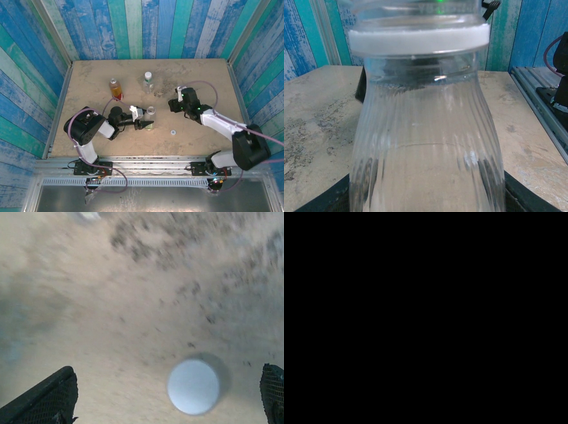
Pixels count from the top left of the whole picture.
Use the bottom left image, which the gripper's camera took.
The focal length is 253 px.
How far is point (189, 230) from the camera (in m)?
0.237
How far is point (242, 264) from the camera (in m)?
0.217
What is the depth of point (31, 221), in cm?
27.0
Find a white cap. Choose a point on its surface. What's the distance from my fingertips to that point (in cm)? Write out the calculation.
Where the fingertips would meet: at (169, 379), depth ≈ 9.6 cm
White cap: at (194, 386), depth ≈ 17.7 cm
Ahead = object depth − fingertip depth = 17.7 − 9.6 = 8.1 cm
Right of the fingertips ≈ 1.9 cm
Down from the fingertips ≈ 3.3 cm
Distance = √(ahead² + right² + down²) = √(8.1² + 1.9² + 3.3²) = 9.0 cm
